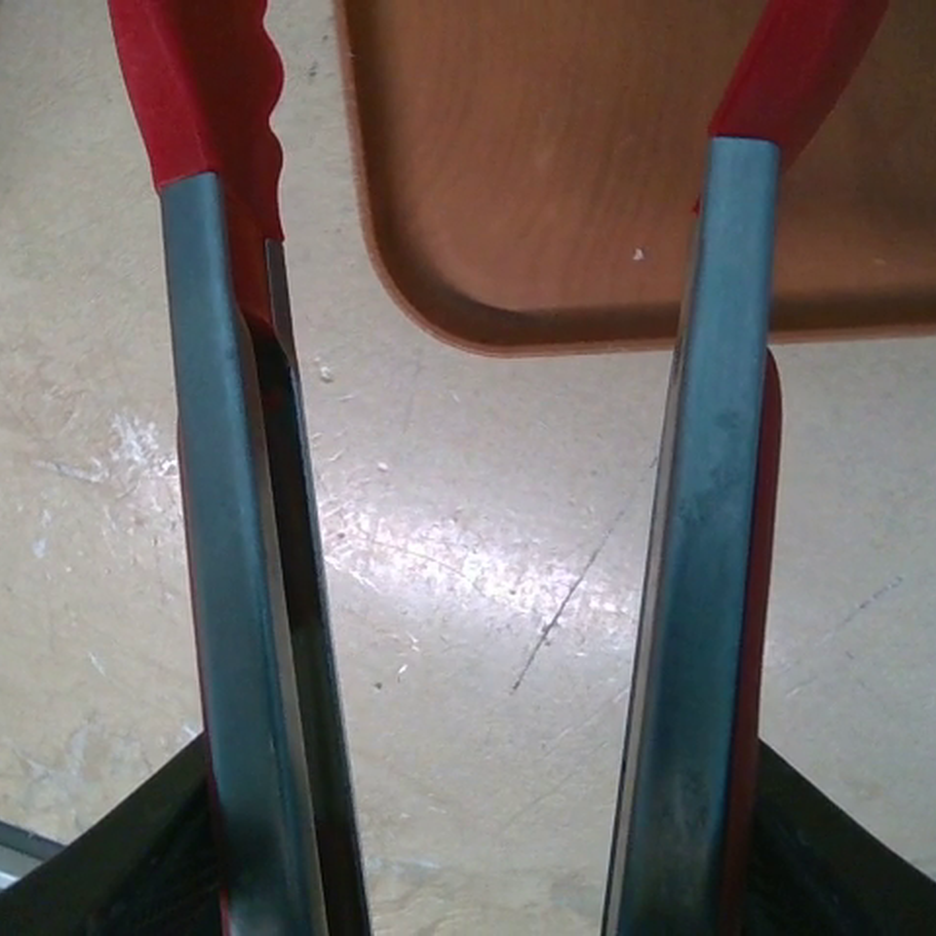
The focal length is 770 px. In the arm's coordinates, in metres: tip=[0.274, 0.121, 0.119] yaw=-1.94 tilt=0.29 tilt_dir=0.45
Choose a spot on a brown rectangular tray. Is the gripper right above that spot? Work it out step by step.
Brown rectangular tray: pixel (529, 131)
Where the gripper would land: (568, 468)
Offset right in the picture ~ -0.009 m
Offset up in the picture ~ 0.082 m
Picture right, in the arm's axes = (cos(yaw), sin(yaw)) = (cos(-1.94), sin(-1.94)) = (-0.361, -0.933)
Picture up, in the arm's axes = (-sin(yaw), cos(yaw)) = (0.933, -0.361)
Move = offset right * picture right + offset up * picture up = -0.009 * (-0.361, -0.933) + 0.082 * (0.933, -0.361) = (0.080, -0.021) m
Goal = tip + move = (0.274, 0.121) + (0.080, -0.021) = (0.354, 0.100) m
Distance to move = sqrt(0.080**2 + (-0.021)**2) = 0.083 m
Lined up (within 0.02 m)? 0.083 >= 0.02, so no
